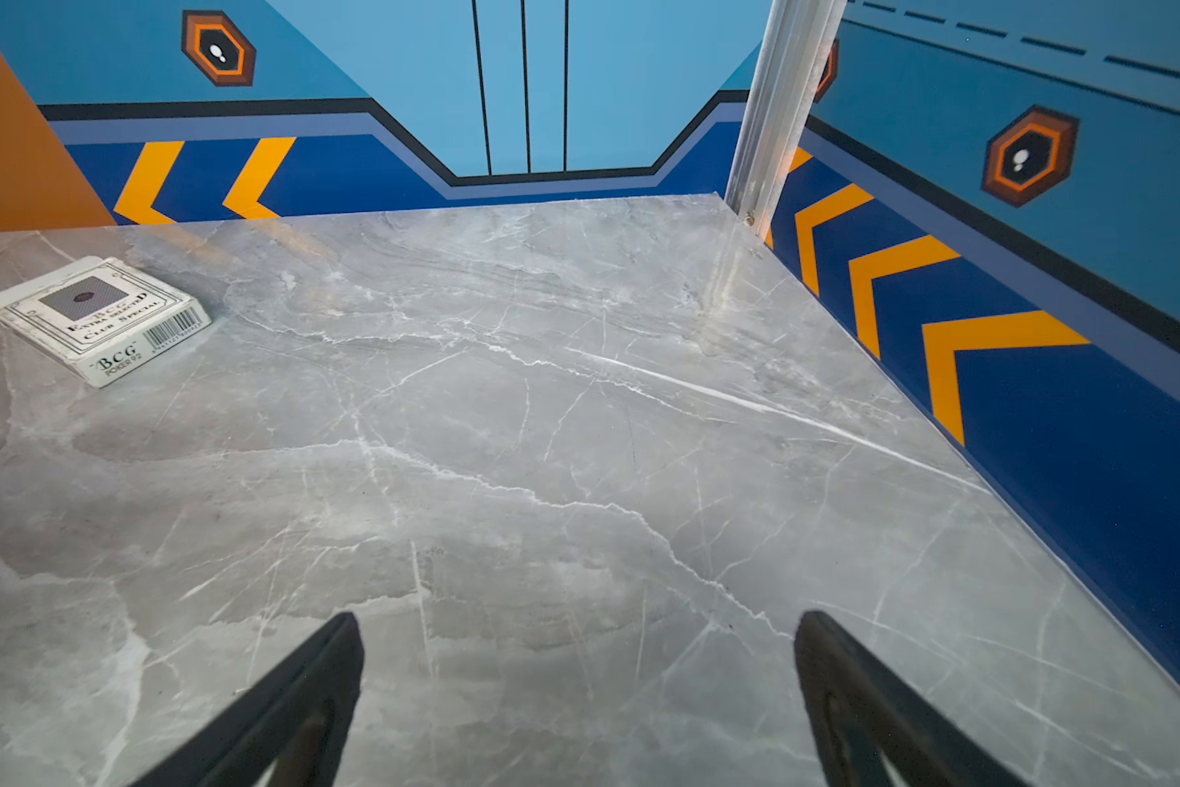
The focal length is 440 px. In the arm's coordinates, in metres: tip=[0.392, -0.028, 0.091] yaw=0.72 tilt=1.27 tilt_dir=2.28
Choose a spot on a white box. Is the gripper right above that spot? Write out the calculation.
White box: pixel (96, 313)
Spot straight below the gripper: (573, 727)
Offset right in the picture ≈ -0.286 m
Offset up in the picture ≈ 0.180 m
Picture right, in the arm's axes = (cos(yaw), sin(yaw)) = (cos(0.72), sin(0.72)) = (0.752, 0.659)
Picture up, in the arm's axes = (-sin(yaw), cos(yaw)) = (-0.659, 0.752)
Move = offset right × picture right + offset up × picture up = -0.286 × (0.752, 0.659) + 0.180 × (-0.659, 0.752) = (-0.334, -0.053) m
Target = tip + move = (0.392, -0.028) + (-0.334, -0.053) = (0.058, -0.081) m
Distance to move = √((-0.334)² + (-0.053)²) = 0.338 m
Lined up (within 0.02 m)? 0.338 ≥ 0.02, so no
